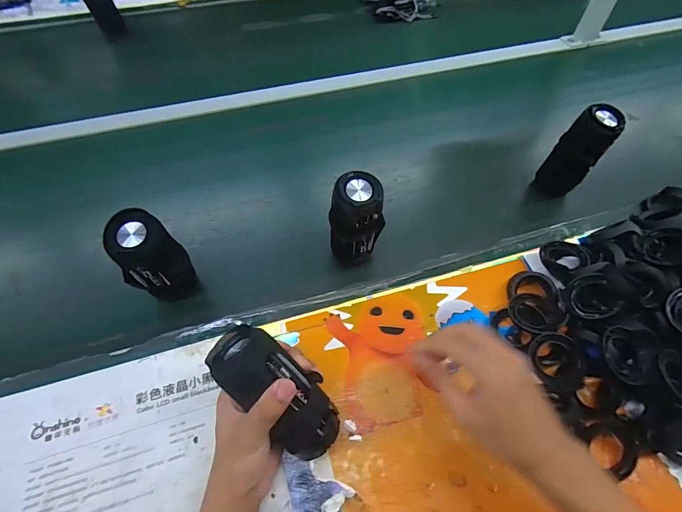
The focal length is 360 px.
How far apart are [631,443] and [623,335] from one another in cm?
11.7

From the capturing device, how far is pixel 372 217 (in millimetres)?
466

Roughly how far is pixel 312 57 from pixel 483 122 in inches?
32.72

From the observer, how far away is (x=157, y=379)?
44.4cm

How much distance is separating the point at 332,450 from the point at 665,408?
36.6 centimetres

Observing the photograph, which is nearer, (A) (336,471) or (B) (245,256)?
(A) (336,471)

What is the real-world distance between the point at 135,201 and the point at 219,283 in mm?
797

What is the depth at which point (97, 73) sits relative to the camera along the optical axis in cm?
123.3

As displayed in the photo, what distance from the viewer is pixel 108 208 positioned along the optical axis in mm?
1092

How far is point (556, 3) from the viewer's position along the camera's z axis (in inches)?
50.55

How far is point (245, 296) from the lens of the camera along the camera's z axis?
0.566 m

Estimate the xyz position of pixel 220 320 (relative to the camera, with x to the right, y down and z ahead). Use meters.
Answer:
(-0.165, 0.087, 0.489)

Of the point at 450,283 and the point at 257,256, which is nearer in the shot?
the point at 450,283

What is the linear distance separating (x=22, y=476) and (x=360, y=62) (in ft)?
5.454

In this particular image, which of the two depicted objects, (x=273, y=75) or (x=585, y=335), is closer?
(x=585, y=335)

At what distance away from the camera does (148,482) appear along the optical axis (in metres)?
0.389

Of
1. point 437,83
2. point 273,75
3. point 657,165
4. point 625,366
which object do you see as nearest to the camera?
point 625,366

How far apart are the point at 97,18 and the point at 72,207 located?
0.515m

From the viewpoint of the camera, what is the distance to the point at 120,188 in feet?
3.672

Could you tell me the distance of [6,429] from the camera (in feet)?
1.359

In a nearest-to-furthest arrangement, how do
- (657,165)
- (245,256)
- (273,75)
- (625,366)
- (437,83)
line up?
(625,366)
(245,256)
(657,165)
(437,83)
(273,75)

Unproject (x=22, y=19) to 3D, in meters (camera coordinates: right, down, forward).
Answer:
(-0.923, -0.684, 1.035)

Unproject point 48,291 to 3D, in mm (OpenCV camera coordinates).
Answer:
(-467, 56, 571)
